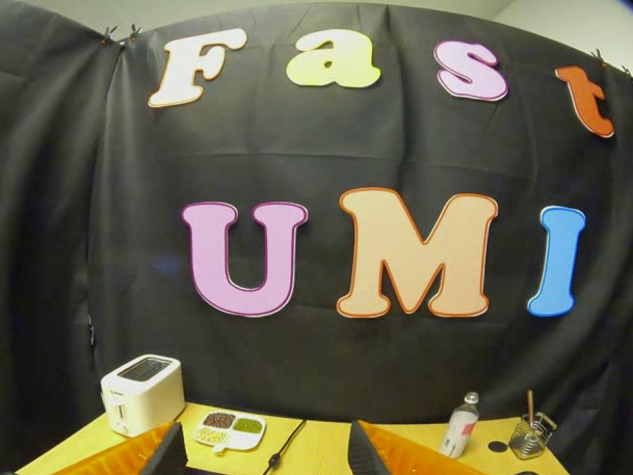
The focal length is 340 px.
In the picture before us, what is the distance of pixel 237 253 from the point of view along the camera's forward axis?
2.347 ft

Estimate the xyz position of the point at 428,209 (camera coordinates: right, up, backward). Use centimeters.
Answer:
(22.7, 6.9, -64.6)

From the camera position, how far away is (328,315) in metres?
0.686

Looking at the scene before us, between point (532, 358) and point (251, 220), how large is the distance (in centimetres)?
77.2

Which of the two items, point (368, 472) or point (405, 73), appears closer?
point (368, 472)

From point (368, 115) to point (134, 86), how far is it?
662 millimetres

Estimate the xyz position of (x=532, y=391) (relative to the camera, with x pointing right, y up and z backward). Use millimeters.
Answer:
(580, -409, -635)

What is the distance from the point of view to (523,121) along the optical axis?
622 mm

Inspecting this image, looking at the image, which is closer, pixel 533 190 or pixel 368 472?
pixel 368 472

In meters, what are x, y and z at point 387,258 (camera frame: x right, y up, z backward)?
(0.142, -0.044, -0.654)

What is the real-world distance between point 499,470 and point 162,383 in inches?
30.98

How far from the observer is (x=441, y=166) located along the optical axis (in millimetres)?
648

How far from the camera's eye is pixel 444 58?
65.0 centimetres

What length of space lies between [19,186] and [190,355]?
67.1 cm

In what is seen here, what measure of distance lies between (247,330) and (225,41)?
864 millimetres

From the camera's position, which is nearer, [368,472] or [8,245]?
[368,472]

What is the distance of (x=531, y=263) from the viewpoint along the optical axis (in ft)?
2.062

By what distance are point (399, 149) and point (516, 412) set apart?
2.597 feet

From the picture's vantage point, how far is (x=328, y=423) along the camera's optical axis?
0.696 meters

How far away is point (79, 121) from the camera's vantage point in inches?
28.29

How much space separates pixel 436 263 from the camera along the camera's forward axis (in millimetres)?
646
